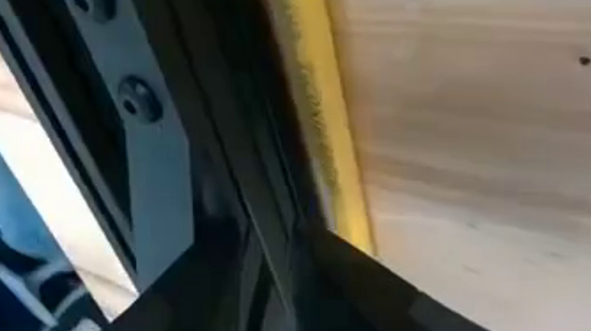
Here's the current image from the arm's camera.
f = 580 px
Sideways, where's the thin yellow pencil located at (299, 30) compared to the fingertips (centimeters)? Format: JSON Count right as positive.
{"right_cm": 0.6}
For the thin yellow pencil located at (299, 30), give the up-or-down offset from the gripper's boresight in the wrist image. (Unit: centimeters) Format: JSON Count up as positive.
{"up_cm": 3.8}
